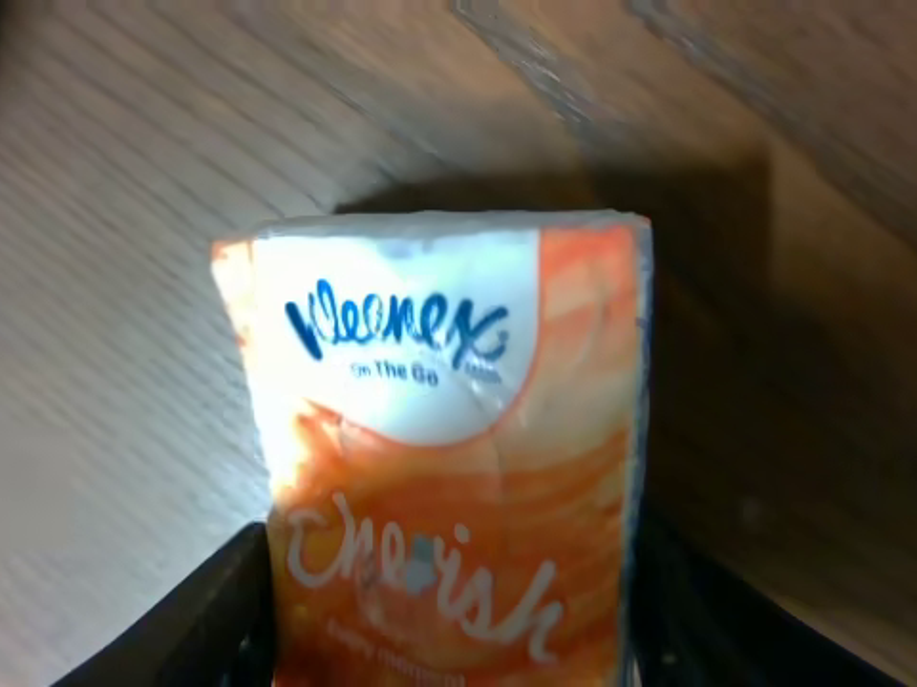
Input: Distance, please: fingertips to the Kleenex tissue pack. Measure in centimeters. Tell me briefly.
Output: 3.2 cm from the fingertips.
